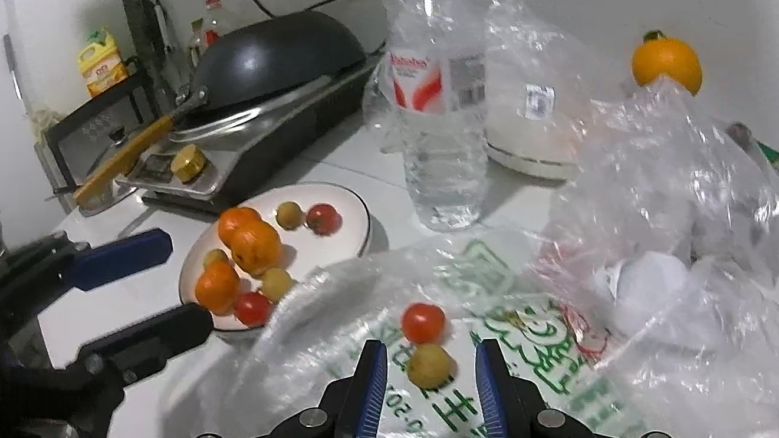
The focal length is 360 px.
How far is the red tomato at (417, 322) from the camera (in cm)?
22.4
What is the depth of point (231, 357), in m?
0.233
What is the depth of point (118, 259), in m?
0.118
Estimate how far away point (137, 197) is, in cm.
48.0
